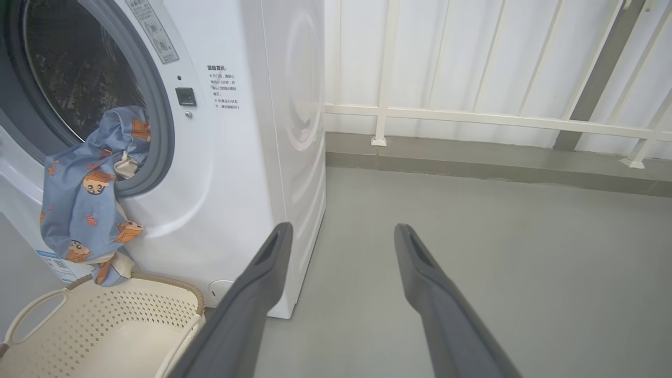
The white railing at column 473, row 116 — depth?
About 114.2 cm.
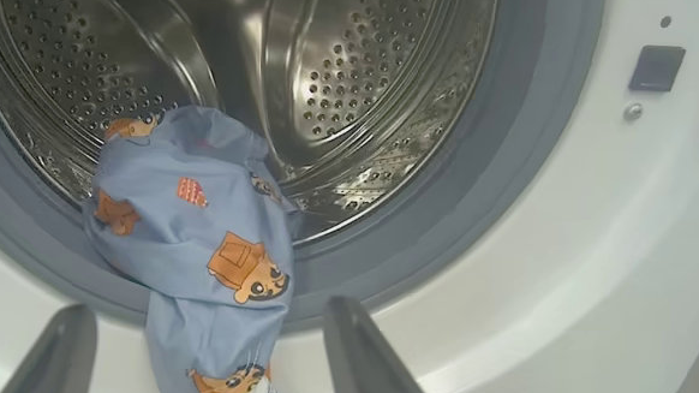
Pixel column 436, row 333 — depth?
About 37.8 cm.
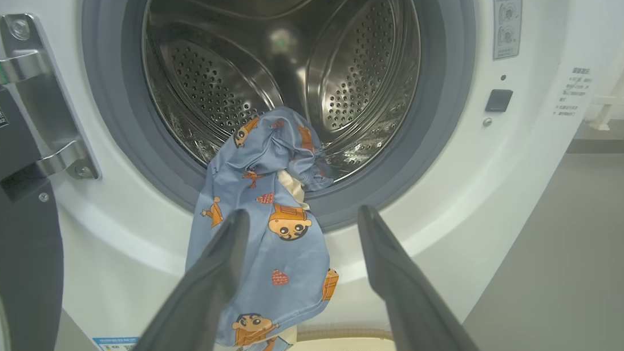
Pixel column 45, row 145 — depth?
About 21.8 cm.
